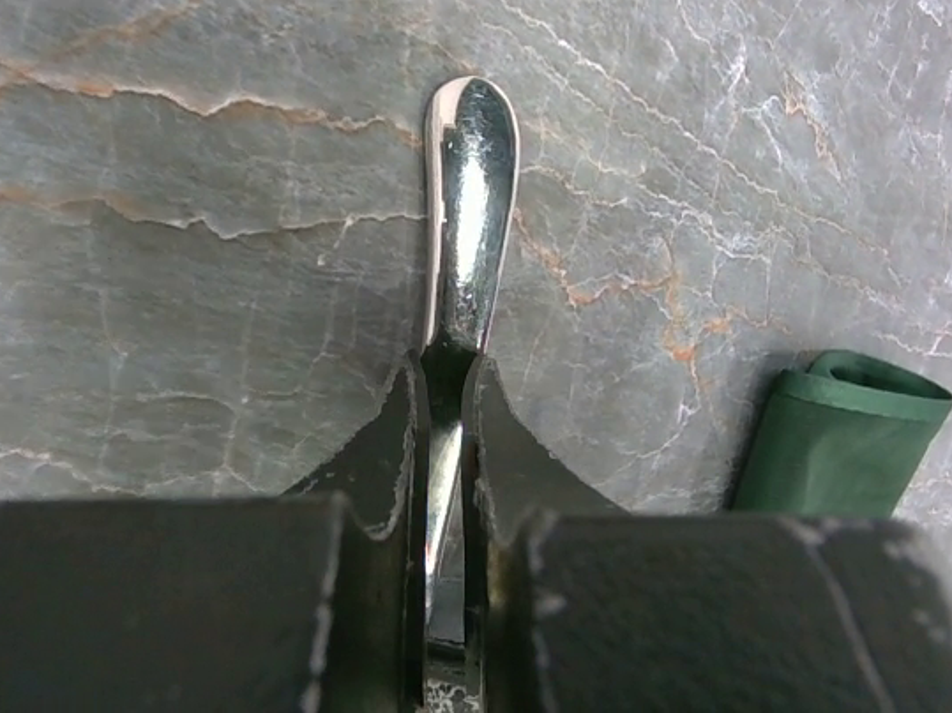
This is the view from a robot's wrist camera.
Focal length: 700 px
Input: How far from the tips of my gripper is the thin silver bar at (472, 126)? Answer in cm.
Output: It measures 5.4 cm.
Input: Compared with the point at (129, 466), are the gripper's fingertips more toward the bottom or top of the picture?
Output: The gripper's fingertips are nearer the top of the picture than the point at (129, 466).
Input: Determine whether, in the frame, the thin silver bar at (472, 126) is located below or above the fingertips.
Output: In the frame, the thin silver bar at (472, 126) is above the fingertips.
